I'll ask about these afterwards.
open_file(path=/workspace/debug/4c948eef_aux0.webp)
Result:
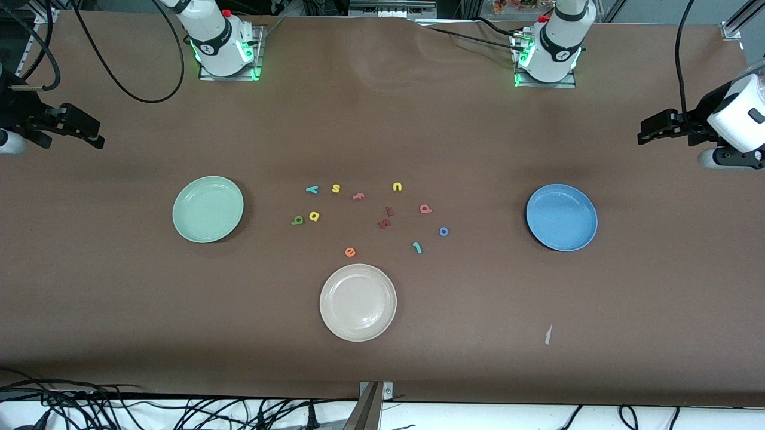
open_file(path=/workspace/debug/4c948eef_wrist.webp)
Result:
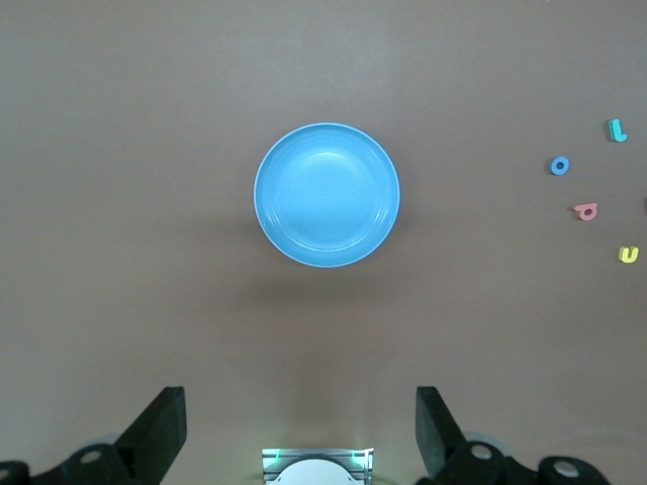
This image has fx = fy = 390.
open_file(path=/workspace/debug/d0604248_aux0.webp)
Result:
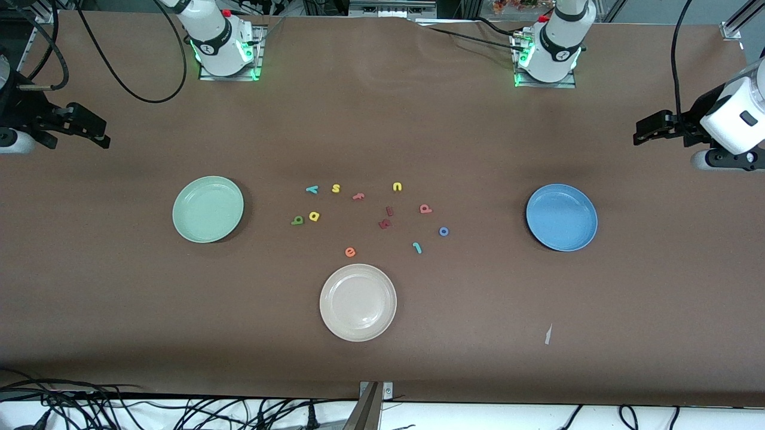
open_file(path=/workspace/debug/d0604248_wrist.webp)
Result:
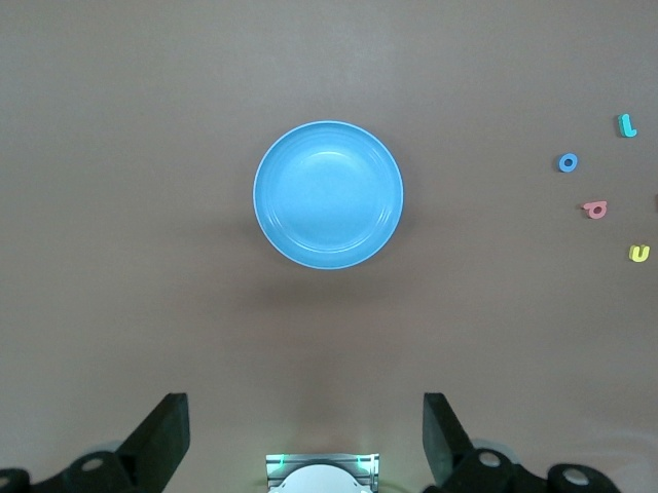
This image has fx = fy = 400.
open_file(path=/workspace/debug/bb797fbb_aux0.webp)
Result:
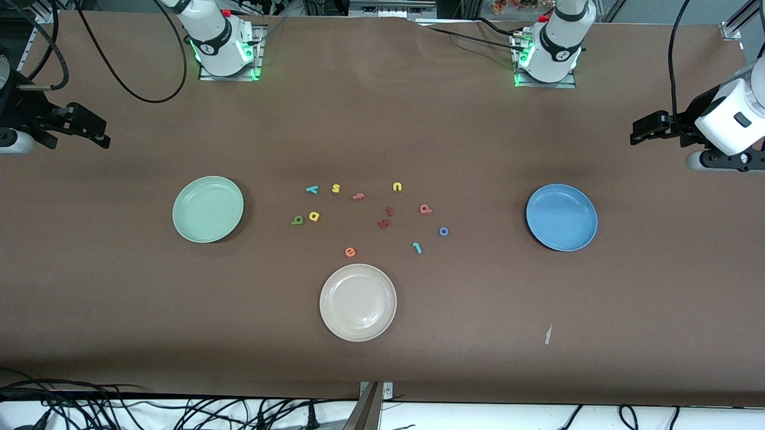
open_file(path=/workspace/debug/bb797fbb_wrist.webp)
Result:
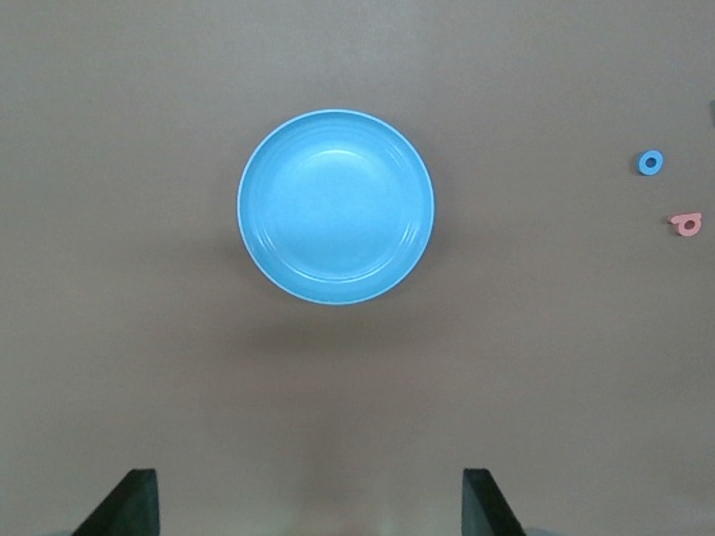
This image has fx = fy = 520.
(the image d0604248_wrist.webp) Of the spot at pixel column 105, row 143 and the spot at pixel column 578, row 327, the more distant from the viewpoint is the spot at pixel column 578, row 327.
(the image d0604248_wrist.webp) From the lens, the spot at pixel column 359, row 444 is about 67 cm away.
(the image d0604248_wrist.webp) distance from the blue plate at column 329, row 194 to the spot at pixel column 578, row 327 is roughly 44 cm
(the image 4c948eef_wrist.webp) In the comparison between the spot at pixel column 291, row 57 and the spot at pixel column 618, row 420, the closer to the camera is the spot at pixel column 291, row 57.
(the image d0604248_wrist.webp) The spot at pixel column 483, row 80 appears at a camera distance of 51 cm.
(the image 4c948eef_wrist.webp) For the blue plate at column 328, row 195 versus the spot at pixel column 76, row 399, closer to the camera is the blue plate at column 328, row 195.
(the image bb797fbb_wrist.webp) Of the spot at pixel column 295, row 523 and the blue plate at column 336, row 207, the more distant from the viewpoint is the spot at pixel column 295, row 523.
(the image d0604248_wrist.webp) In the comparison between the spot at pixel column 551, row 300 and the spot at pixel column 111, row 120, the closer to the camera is the spot at pixel column 111, row 120.
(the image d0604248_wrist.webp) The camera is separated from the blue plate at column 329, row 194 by 54 cm.
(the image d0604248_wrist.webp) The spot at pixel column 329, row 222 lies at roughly 55 cm from the camera.
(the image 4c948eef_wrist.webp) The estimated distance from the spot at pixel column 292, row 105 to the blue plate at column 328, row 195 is 13 cm.
